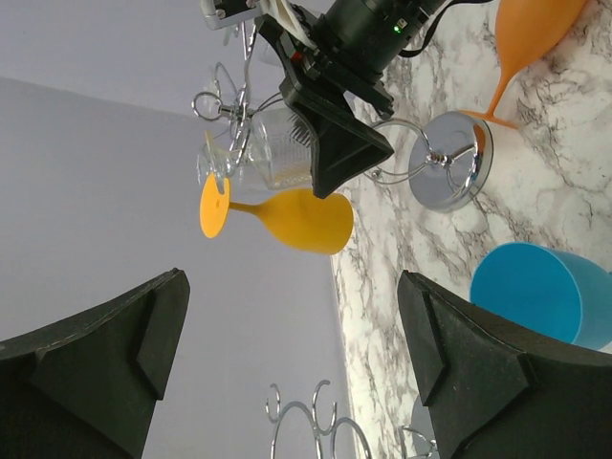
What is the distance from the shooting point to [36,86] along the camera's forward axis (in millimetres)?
750

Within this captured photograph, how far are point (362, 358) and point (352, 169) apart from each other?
0.494 meters

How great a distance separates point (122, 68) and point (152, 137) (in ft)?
0.467

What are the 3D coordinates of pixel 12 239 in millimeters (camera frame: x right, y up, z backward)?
(-495, -9, -619)

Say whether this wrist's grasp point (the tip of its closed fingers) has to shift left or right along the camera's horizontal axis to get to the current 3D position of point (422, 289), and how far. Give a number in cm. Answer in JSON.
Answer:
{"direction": "right", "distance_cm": 4.5}

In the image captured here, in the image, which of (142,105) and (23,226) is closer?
(23,226)

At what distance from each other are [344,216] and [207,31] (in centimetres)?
48.3

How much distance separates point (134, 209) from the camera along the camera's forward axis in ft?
2.377

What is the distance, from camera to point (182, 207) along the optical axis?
2.525 ft

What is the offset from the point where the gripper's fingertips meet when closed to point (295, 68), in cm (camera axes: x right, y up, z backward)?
(-0.2, 12.4, -8.7)

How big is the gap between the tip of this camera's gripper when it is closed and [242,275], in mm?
630

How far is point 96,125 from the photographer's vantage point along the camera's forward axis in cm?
76.7

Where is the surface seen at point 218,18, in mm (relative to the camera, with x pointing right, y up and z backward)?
(-55, 130, -223)

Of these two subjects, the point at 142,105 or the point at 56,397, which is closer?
the point at 56,397

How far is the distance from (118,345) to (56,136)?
0.797m

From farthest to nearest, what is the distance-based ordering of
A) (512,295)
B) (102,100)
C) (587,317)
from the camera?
(102,100), (512,295), (587,317)

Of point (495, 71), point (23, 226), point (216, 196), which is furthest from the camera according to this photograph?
point (23, 226)

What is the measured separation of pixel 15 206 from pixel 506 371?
0.793 metres

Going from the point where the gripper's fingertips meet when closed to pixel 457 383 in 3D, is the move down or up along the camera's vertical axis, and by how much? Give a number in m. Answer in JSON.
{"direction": "down", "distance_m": 0.020}

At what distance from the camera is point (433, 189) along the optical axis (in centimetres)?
56.2

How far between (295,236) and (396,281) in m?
0.268

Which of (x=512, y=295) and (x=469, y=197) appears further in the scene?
(x=469, y=197)

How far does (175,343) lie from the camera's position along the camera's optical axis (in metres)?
0.139

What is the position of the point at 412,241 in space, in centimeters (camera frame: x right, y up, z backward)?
(17.0, -1.2, -61.4)

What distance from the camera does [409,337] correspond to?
0.144 m

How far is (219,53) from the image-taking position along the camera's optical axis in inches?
28.77

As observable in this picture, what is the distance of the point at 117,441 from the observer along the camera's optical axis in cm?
9.7
